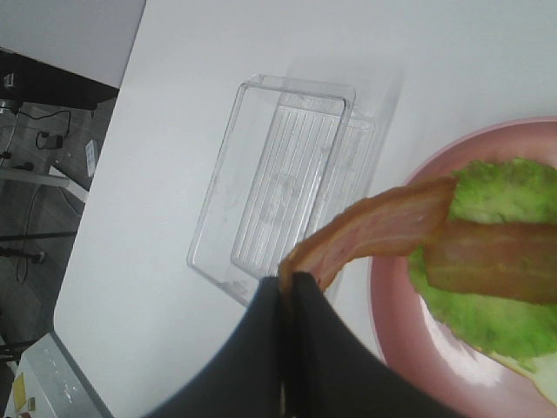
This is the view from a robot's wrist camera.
Input: Estimate the distance from the camera to point 202,163. Answer in inches. Format: JSON
Output: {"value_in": 20.4}
Input: Estimate the distance from the camera to point 528,351. Answer in inches. Format: JSON
Output: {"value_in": 9.7}
Input: Estimate the distance from the camera to point 346,318. Answer in inches. Format: JSON
Output: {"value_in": 14.0}
Input: Estimate the distance from the camera to point 298,208. Answer in inches. Format: JSON
Output: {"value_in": 16.0}
Input: Estimate the distance from the camera to point 144,260. Answer in inches. Format: JSON
Output: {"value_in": 22.3}
Input: Estimate the distance from the camera to point 344,115. Answer in inches. Format: JSON
Output: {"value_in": 15.3}
Input: If I drew a straight line from point 528,351 to point 346,318, how long would it be? Answer in inches. Format: JSON
Output: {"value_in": 5.4}
Input: Tell me if point 59,38 is beyond 50 in from the camera. Format: JSON
Output: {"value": false}
